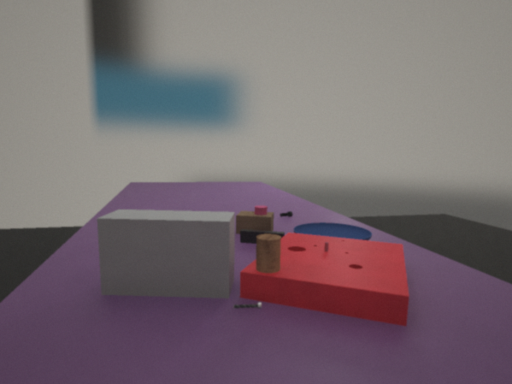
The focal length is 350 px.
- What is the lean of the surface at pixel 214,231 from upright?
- 0 degrees
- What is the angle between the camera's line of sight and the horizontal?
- 7 degrees
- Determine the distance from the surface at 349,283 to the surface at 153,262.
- 0.20 m
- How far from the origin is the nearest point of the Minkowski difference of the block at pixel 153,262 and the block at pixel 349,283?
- 0.01 m
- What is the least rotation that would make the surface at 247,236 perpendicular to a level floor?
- 0 degrees
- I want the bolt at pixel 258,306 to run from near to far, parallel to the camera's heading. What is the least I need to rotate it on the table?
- 84 degrees
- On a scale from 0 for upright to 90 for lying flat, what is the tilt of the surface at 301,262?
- 90 degrees
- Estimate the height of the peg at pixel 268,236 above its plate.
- 0.03 m
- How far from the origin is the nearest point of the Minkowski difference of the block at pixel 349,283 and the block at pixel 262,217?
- 0.09 m
